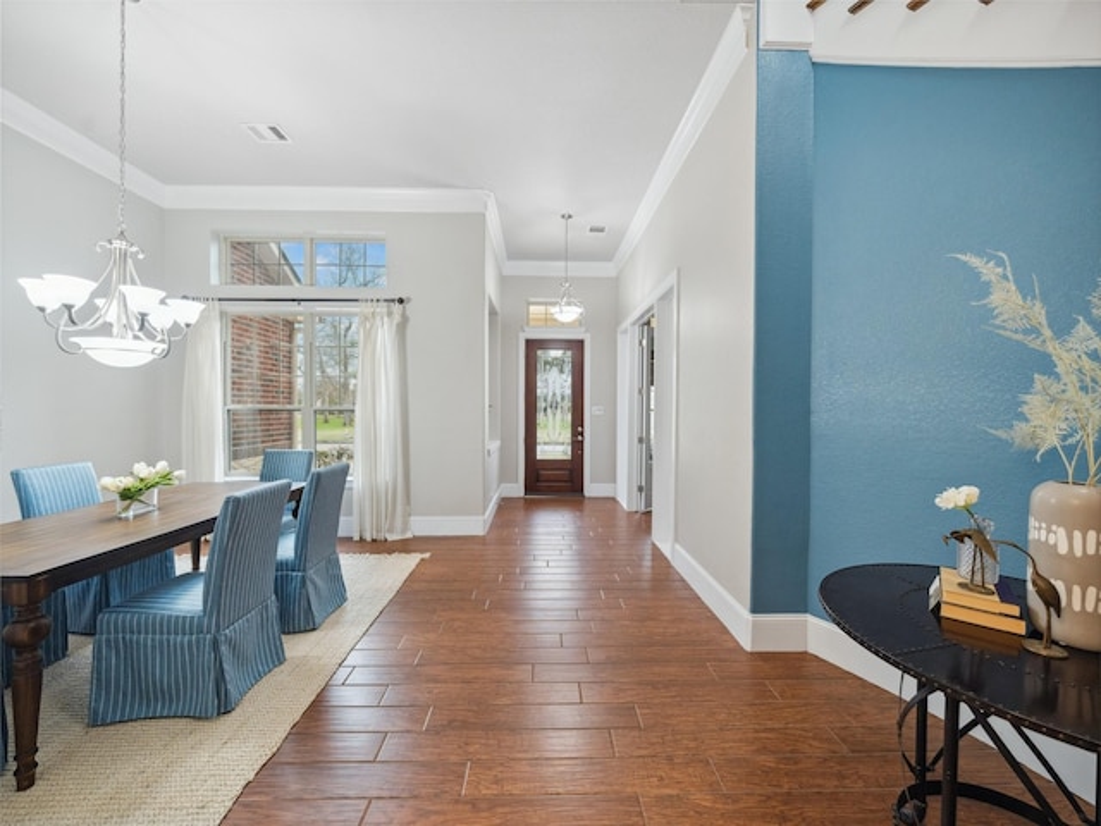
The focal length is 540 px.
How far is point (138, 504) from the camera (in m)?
2.736
